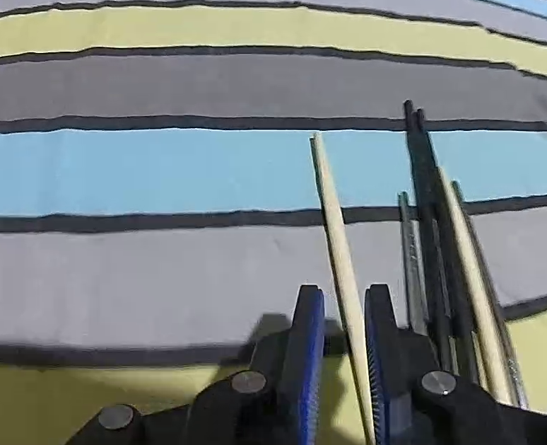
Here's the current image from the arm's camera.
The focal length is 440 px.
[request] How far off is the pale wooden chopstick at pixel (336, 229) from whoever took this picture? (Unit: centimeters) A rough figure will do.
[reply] about 17 centimeters
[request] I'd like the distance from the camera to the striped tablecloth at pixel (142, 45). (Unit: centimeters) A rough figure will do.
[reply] about 21 centimeters
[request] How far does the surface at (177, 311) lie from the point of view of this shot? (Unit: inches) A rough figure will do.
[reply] about 6 inches
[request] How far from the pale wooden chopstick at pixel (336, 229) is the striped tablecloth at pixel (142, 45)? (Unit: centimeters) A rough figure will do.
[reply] about 15 centimeters
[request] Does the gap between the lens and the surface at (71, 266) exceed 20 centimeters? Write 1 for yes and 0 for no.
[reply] 0
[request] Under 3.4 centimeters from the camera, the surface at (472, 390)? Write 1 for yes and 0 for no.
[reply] 0
